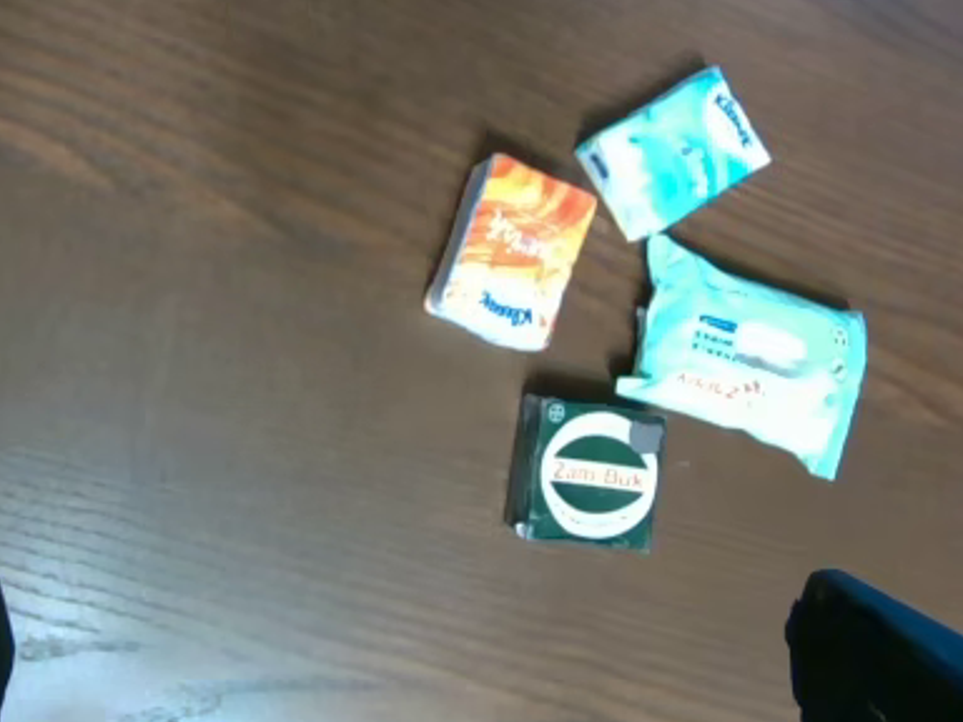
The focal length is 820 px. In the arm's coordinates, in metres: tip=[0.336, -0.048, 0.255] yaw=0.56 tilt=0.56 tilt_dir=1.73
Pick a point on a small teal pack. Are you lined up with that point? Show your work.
Small teal pack: pixel (678, 151)
Spot straight below the gripper: (240, 439)
Gap right in the picture ~ 0.189 m
Gap up in the picture ~ 0.132 m
Picture right, in the arm's axes = (cos(yaw), sin(yaw)) = (cos(0.56), sin(0.56)) = (0.847, 0.531)
Picture up, in the arm's axes = (-sin(yaw), cos(yaw)) = (-0.531, 0.847)
Move = gap right * picture right + gap up * picture up = 0.189 * (0.847, 0.531) + 0.132 * (-0.531, 0.847) = (0.090, 0.212) m
Goal = tip + move = (0.336, -0.048) + (0.090, 0.212) = (0.426, 0.164) m
Length of the move = sqrt(0.090**2 + 0.212**2) = 0.230 m
Lined up (within 0.02 m)? 0.230 >= 0.02, so no
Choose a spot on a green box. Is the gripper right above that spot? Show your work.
Green box: pixel (590, 444)
Spot straight below the gripper: (240, 439)
Gap right in the picture ~ 0.150 m
Gap up in the picture ~ -0.001 m
Picture right, in the arm's axes = (cos(yaw), sin(yaw)) = (cos(0.56), sin(0.56)) = (0.847, 0.531)
Picture up, in the arm's axes = (-sin(yaw), cos(yaw)) = (-0.531, 0.847)
Move = gap right * picture right + gap up * picture up = 0.150 * (0.847, 0.531) + (-0.001) * (-0.531, 0.847) = (0.128, 0.079) m
Goal = tip + move = (0.336, -0.048) + (0.128, 0.079) = (0.464, 0.031) m
Length of the move = sqrt(0.128**2 + 0.079**2) = 0.150 m
Lined up (within 0.02 m)? 0.150 >= 0.02, so no
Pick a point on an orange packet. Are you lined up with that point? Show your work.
Orange packet: pixel (522, 224)
Spot straight below the gripper: (240, 439)
Gap right in the picture ~ 0.115 m
Gap up in the picture ~ 0.094 m
Picture right, in the arm's axes = (cos(yaw), sin(yaw)) = (cos(0.56), sin(0.56)) = (0.847, 0.531)
Picture up, in the arm's axes = (-sin(yaw), cos(yaw)) = (-0.531, 0.847)
Move = gap right * picture right + gap up * picture up = 0.115 * (0.847, 0.531) + 0.094 * (-0.531, 0.847) = (0.047, 0.141) m
Goal = tip + move = (0.336, -0.048) + (0.047, 0.141) = (0.383, 0.093) m
Length of the move = sqrt(0.047**2 + 0.141**2) = 0.149 m
Lined up (within 0.02 m)? 0.149 >= 0.02, so no
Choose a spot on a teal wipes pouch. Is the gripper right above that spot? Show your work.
Teal wipes pouch: pixel (751, 354)
Spot straight below the gripper: (240, 439)
Gap right in the picture ~ 0.225 m
Gap up in the picture ~ 0.041 m
Picture right, in the arm's axes = (cos(yaw), sin(yaw)) = (cos(0.56), sin(0.56)) = (0.847, 0.531)
Picture up, in the arm's axes = (-sin(yaw), cos(yaw)) = (-0.531, 0.847)
Move = gap right * picture right + gap up * picture up = 0.225 * (0.847, 0.531) + 0.041 * (-0.531, 0.847) = (0.169, 0.154) m
Goal = tip + move = (0.336, -0.048) + (0.169, 0.154) = (0.505, 0.106) m
Length of the move = sqrt(0.169**2 + 0.154**2) = 0.229 m
Lined up (within 0.02 m)? 0.229 >= 0.02, so no
